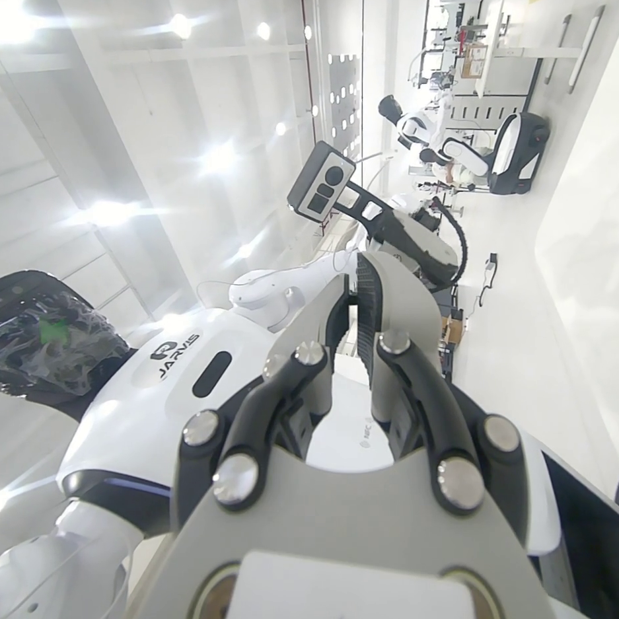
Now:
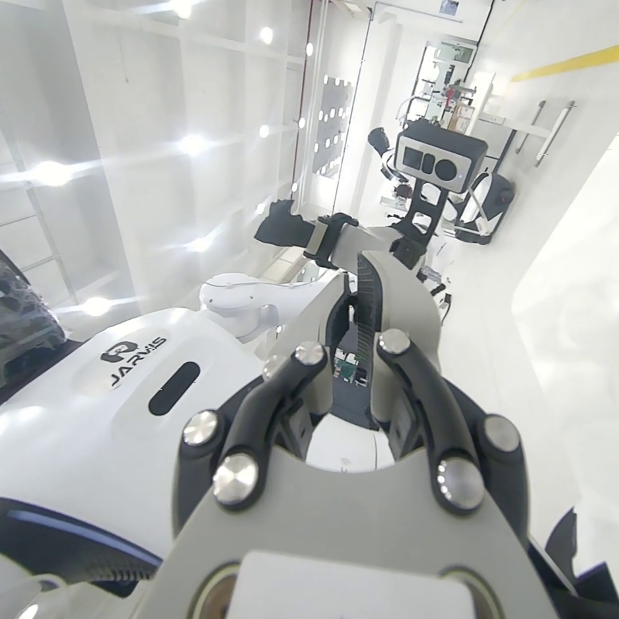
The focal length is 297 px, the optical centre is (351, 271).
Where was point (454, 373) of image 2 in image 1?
[505, 334]
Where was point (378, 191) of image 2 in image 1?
[401, 161]
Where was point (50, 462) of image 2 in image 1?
[126, 440]
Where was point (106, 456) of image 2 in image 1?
[166, 431]
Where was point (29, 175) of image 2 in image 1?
[94, 218]
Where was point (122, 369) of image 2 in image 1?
[167, 364]
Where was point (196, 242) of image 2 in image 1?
[242, 249]
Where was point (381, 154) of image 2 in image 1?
[395, 123]
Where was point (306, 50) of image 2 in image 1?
[305, 34]
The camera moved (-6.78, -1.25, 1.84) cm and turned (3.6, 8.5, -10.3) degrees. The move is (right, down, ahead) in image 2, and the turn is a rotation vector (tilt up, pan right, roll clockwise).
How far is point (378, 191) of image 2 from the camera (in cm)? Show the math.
Match in image 1: (401, 161)
Lens distortion: small
Without the rotation = (401, 161) rotated by (-3.6, -8.5, 10.3) degrees = (373, 190)
Parallax in x = 373 - 378 = -5 px, too small to triangulate
Depth ≈ 735.6 cm
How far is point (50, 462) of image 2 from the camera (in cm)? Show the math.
Match in image 1: (126, 440)
Lens distortion: small
Without the rotation = (126, 440) rotated by (-3.6, -8.5, 10.3) degrees = (0, 438)
Parallax in x = 0 - 50 = -50 px
Pixels from centre = 0 - 351 = -351 px
Depth = (focal length · move right - pixels from centre · move ahead) / parallax = (297 · (-6.78) - (-351) · 1.84) / (-50) = (-2013.66 - (-645.84)) / (-50) = -1367.82 / (-50) = 27.4 cm
